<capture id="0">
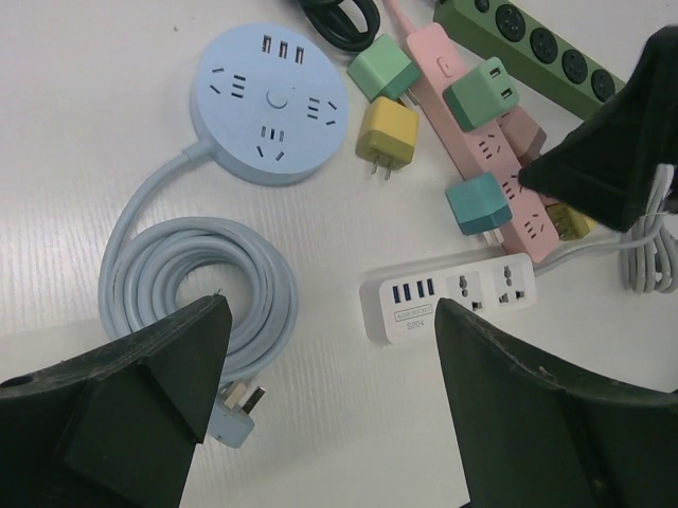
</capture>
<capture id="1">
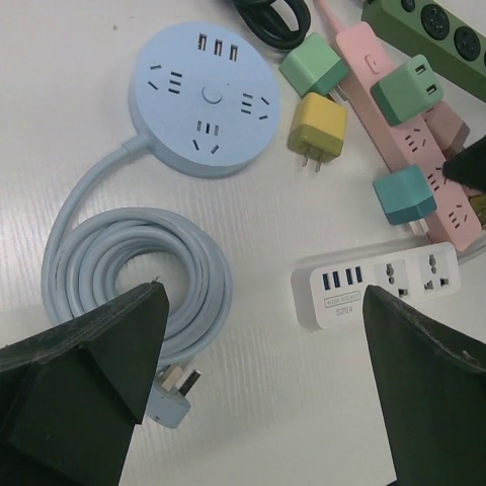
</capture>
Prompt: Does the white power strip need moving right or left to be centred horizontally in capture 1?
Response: Left.

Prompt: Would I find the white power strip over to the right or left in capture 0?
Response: Right.

